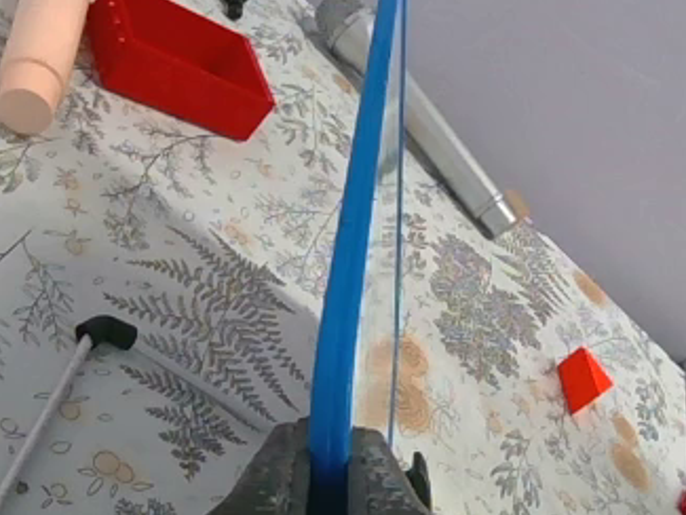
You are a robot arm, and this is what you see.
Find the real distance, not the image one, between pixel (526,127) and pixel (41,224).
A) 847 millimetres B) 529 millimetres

B

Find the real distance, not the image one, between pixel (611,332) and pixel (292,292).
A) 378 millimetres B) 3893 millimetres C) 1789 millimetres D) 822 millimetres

A

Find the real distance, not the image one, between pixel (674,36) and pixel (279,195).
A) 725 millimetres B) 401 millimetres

B

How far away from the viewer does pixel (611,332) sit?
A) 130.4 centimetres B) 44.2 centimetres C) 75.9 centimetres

C

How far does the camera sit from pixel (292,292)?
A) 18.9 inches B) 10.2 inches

A

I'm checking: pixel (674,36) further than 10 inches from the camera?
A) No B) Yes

B

